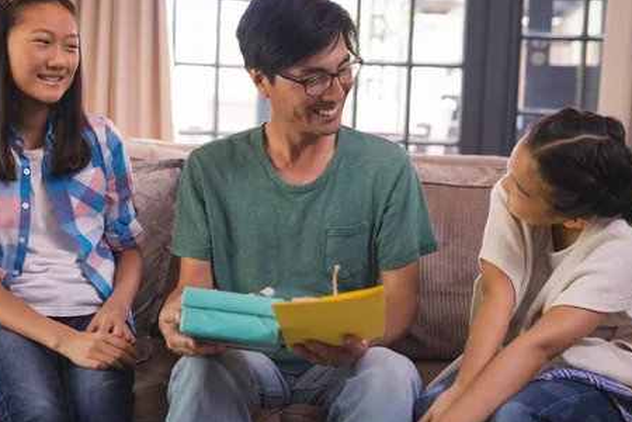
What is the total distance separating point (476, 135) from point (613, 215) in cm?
239

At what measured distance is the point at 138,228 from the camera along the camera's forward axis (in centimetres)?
208

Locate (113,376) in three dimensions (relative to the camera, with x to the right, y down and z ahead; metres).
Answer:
(-0.37, 0.30, 1.78)

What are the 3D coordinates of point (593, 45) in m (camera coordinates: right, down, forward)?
(1.18, -0.70, 4.18)

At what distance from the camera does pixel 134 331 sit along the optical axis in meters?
2.01

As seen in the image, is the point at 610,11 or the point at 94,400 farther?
the point at 610,11

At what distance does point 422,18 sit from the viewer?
4.17m

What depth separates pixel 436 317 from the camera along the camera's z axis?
2197 mm

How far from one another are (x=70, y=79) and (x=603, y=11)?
2.76 meters

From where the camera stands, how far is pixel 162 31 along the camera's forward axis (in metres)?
3.88

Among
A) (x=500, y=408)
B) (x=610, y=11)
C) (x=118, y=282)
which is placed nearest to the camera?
(x=500, y=408)

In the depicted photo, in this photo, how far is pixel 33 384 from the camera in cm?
172

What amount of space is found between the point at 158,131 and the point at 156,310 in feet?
5.95

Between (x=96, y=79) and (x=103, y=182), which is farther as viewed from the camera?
(x=96, y=79)

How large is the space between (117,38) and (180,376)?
250 cm

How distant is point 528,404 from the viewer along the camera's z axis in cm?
160

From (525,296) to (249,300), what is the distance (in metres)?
0.61

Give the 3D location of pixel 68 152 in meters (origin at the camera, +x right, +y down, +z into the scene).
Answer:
(-0.50, -0.12, 1.97)

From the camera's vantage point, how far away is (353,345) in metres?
1.55

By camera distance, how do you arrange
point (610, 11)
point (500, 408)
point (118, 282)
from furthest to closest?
point (610, 11), point (118, 282), point (500, 408)

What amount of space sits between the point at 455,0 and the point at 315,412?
8.95ft

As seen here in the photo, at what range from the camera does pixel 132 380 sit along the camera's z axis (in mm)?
1848
